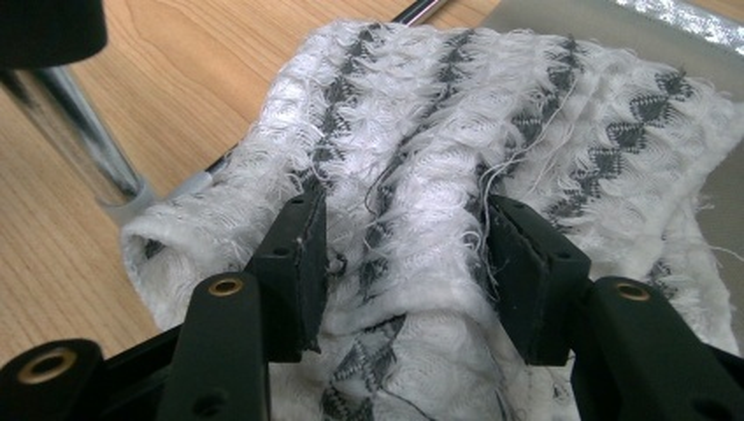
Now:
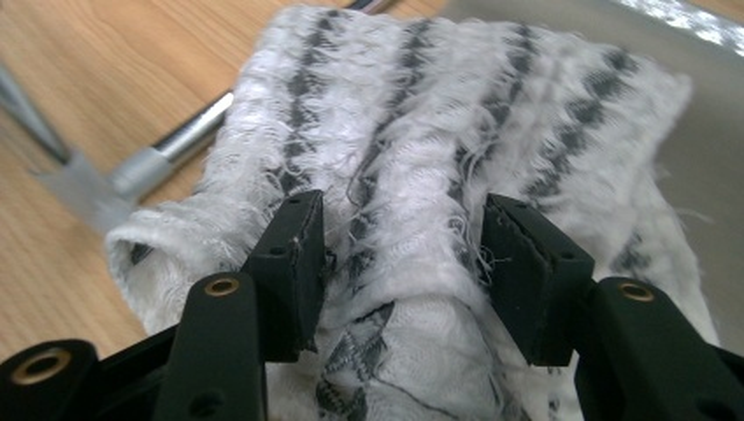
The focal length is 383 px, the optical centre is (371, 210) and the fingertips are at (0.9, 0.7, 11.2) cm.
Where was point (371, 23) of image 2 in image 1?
[412, 35]
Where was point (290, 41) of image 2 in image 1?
[331, 49]
